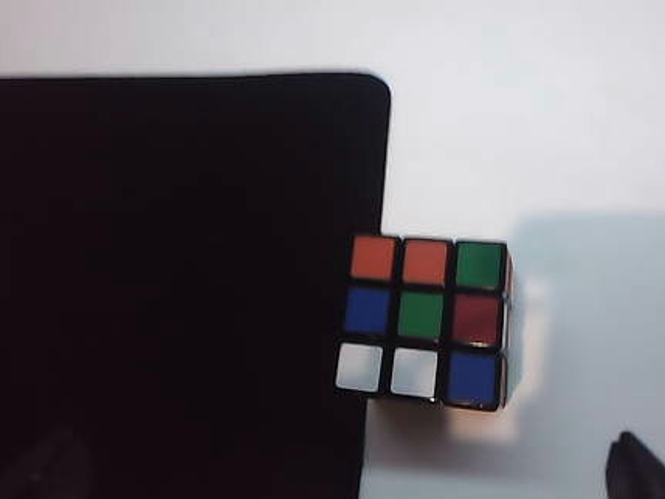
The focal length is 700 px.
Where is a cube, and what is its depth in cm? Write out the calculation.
Position in the image: (423, 337)
Edge pixels: (344, 312), (508, 328)
Span in the image = √((508 - 344)² + (328 - 312)²) = 165 px
Actual span ≈ 5.8 cm
Depth = focal length × actual span / span in the image = 700 × 5.8 / 165 = 24.6 cm
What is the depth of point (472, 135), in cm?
32.5
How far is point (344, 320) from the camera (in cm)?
25.0
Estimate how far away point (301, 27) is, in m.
0.359
